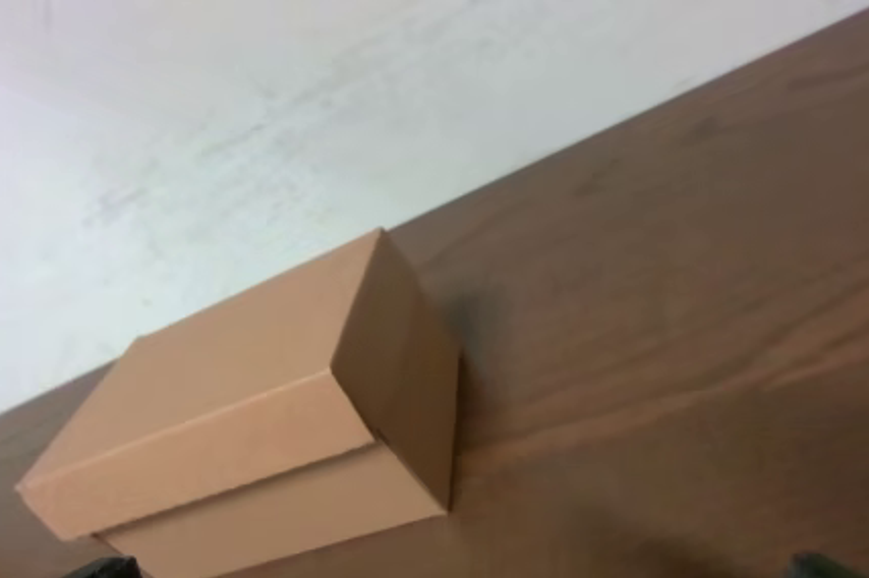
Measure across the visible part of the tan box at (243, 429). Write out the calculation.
Physical size ≈ 15.2 cm
Edge pixels: (192, 317), (299, 552)
Apparent size = √((299 − 192)² + (552 − 317)²) = 258 px
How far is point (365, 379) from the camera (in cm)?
29.5
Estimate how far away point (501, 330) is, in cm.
42.0
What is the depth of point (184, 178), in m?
0.618
